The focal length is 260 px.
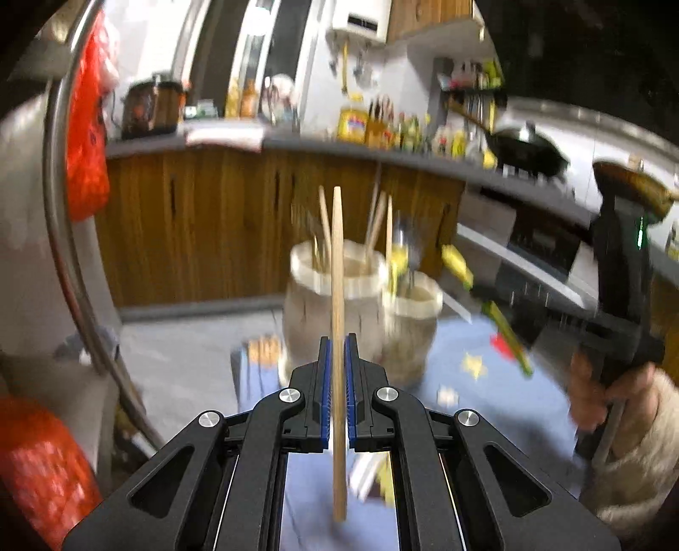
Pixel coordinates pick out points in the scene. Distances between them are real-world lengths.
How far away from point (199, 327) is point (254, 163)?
72.7cm

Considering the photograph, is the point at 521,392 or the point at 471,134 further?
the point at 471,134

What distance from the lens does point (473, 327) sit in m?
0.424

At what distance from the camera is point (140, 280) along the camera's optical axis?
858mm

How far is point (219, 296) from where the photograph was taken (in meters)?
1.060

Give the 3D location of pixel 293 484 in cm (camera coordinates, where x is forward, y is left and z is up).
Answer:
(17.2, 4.0, -17.5)

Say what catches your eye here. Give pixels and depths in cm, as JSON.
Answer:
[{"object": "cream two-pot utensil holder", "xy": [365, 314], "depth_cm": 20.8}, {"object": "wooden chopstick", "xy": [338, 263], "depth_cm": 15.6}]

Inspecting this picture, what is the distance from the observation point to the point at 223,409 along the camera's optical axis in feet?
2.343

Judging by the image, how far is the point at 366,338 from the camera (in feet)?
0.707

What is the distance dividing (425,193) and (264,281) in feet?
2.463

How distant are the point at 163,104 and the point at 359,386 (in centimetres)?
117.4

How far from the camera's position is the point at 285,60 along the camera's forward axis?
1199mm

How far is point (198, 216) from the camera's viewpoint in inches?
33.87

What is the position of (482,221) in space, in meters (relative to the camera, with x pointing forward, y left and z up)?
(0.636, -0.393, 0.163)

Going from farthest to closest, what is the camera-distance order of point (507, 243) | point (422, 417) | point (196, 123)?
point (196, 123) > point (507, 243) > point (422, 417)

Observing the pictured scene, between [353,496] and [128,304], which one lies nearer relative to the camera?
[353,496]

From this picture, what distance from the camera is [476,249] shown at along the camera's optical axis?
0.666 m

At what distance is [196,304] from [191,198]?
18.31 inches
